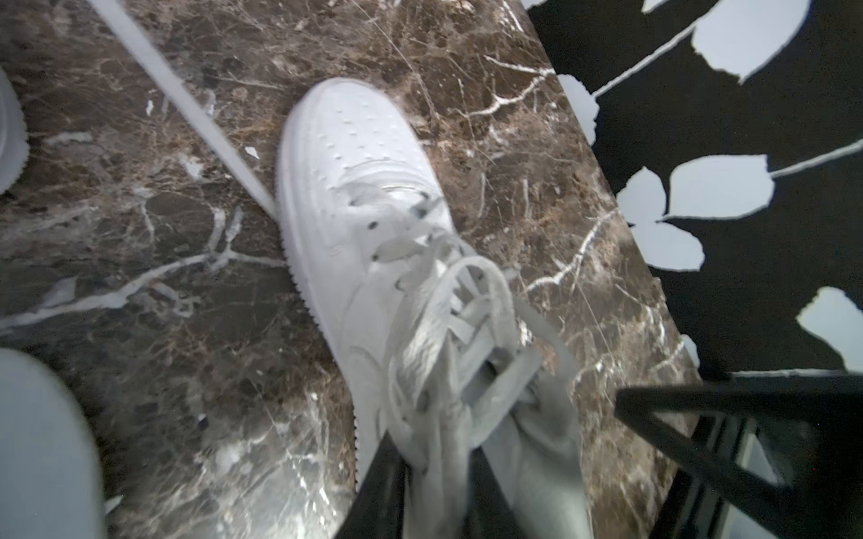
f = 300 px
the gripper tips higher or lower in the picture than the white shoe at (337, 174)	Lower.
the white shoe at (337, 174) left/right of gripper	Left.
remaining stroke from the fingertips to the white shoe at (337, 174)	9.6 centimeters.
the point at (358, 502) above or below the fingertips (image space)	Below.
